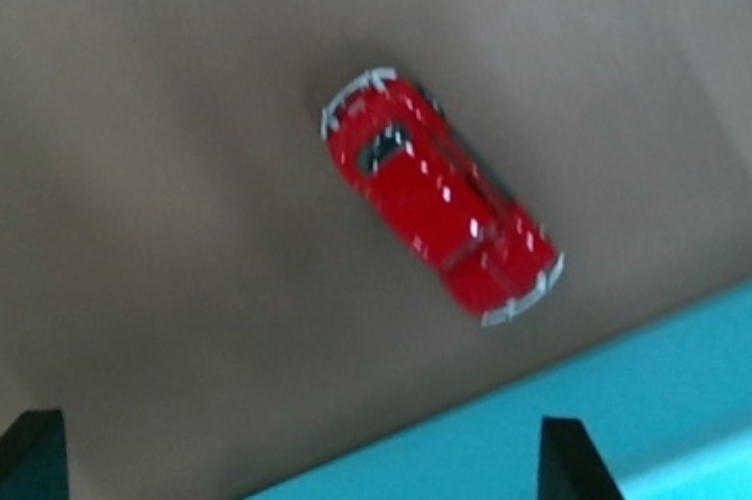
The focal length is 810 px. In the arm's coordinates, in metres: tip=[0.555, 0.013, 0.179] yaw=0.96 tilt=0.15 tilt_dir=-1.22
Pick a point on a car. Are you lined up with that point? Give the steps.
Car: pixel (396, 151)
Going straight down, the gripper lands at: (364, 205)
Gap right in the picture ~ 0.013 m
Gap up in the picture ~ 0.022 m
Picture right, in the arm's axes = (cos(yaw), sin(yaw)) = (cos(0.96), sin(0.96)) = (0.574, 0.819)
Picture up, in the arm's axes = (-sin(yaw), cos(yaw)) = (-0.819, 0.574)
Move = gap right * picture right + gap up * picture up = 0.013 * (0.574, 0.819) + 0.022 * (-0.819, 0.574) = (-0.011, 0.023) m
Target = tip + move = (0.555, 0.013) + (-0.011, 0.023) = (0.544, 0.036) m
Length of the move = sqrt((-0.011)**2 + 0.023**2) = 0.025 m
Lined up (within 0.02 m)? 0.025 >= 0.02, so no
